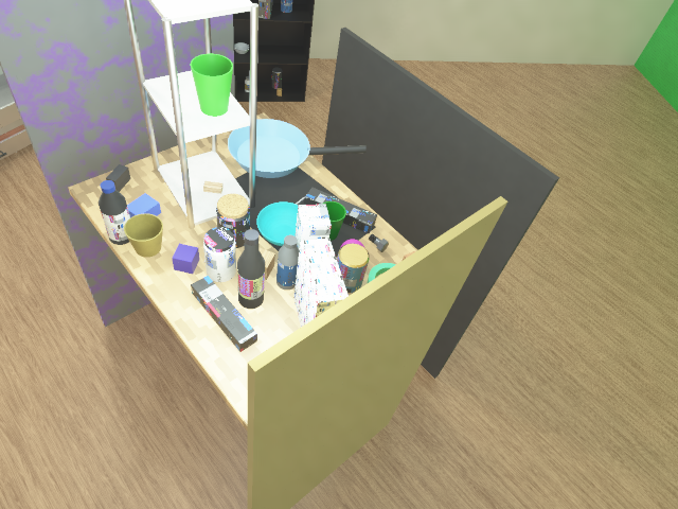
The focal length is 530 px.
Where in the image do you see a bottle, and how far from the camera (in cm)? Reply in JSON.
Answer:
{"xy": [287, 263], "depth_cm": 120.1}

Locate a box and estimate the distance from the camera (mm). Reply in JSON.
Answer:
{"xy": [224, 313], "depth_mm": 1175}

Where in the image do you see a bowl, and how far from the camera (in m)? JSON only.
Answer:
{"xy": [278, 222], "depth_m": 1.409}

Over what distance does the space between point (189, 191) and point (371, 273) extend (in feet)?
1.597

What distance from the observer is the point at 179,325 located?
3.882ft

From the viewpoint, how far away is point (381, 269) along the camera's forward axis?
1.338 metres

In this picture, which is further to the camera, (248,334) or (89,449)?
(89,449)

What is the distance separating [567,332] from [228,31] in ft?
6.481

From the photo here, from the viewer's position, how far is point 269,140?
1.619 meters

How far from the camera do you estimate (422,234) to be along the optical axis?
1.873m

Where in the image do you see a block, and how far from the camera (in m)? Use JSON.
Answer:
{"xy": [185, 259], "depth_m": 1.241}

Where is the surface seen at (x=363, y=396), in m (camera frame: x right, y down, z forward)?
(0.068, 0.388, 1.442)

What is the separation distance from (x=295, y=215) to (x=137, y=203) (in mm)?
404

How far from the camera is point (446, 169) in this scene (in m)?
1.638

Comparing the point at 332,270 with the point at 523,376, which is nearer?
the point at 332,270

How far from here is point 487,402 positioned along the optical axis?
220.8 cm

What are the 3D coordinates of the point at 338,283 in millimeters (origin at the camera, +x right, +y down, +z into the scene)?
(-1, 58, 1049)

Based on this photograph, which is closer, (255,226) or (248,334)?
(248,334)

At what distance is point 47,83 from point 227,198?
586 mm

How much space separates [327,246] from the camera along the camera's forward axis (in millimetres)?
1107

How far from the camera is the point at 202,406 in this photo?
203.5 cm
